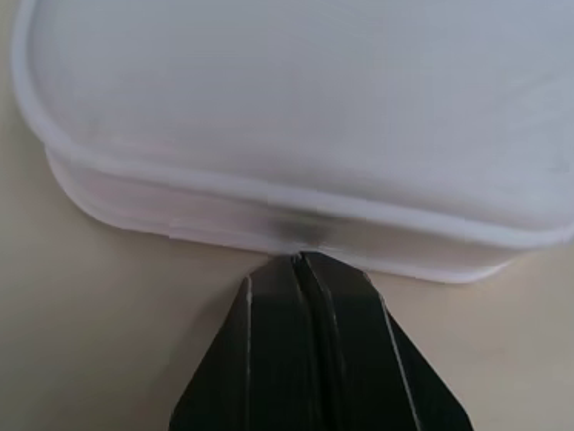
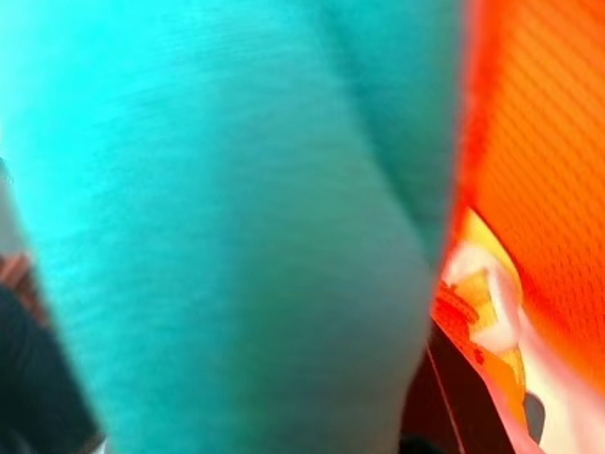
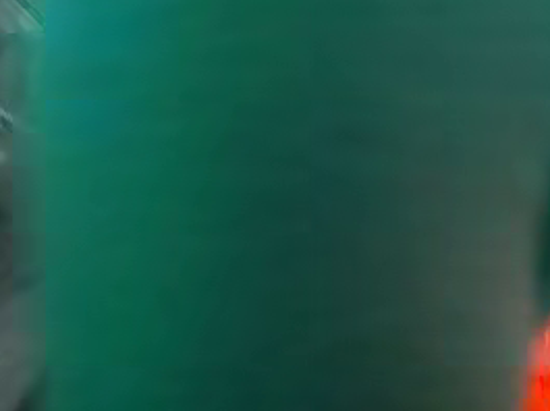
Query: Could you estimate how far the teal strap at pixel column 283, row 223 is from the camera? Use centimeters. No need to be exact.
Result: roughly 5 cm
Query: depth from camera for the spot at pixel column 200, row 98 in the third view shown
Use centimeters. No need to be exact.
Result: roughly 5 cm
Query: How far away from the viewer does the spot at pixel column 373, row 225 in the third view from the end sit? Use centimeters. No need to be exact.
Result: roughly 9 cm
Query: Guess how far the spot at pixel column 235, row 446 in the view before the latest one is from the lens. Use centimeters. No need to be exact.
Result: roughly 6 cm
